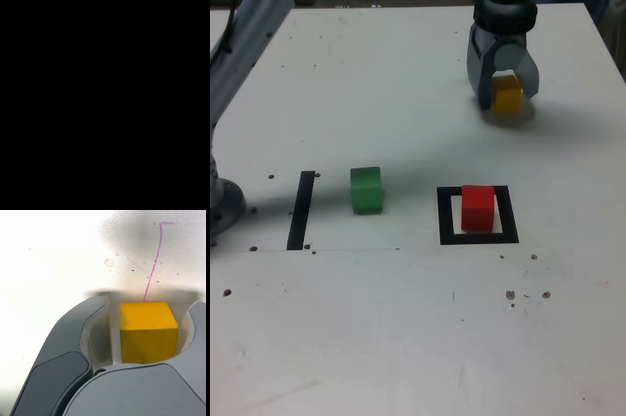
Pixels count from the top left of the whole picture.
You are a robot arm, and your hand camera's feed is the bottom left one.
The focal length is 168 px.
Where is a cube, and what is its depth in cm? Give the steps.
Location: (147, 332)
Endpoints: (120, 333), (178, 331)
Apparent size = sqrt((178 - 120)^2 + (333 - 331)^2) = 58 px
Physical size: about 4.0 cm
Distance from the camera = focal length * physical size / apparent size = 168 * 4.0 / 58 = 11.6 cm
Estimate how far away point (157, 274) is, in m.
0.136
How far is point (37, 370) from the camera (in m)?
0.069
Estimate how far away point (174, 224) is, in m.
0.117
